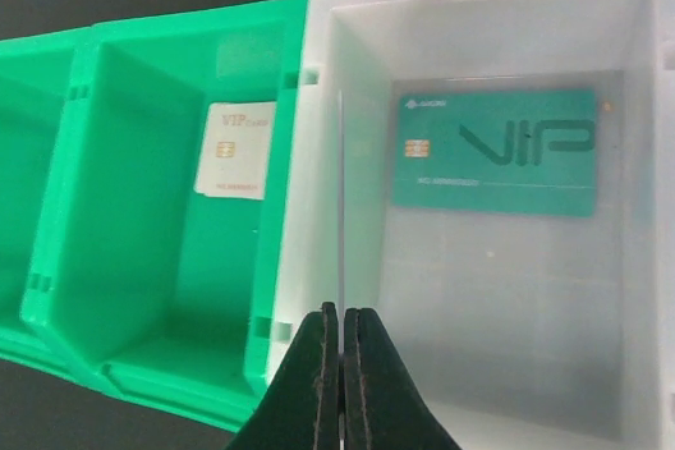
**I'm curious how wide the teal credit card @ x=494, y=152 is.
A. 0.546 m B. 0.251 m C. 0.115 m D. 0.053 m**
D

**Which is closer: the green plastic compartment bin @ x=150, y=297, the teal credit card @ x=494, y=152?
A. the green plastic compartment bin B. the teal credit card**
B

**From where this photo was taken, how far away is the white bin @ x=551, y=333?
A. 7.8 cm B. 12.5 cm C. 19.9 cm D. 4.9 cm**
C

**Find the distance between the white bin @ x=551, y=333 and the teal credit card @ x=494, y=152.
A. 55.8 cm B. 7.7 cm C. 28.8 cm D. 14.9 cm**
B

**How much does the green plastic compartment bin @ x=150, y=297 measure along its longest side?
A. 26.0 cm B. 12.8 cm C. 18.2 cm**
C

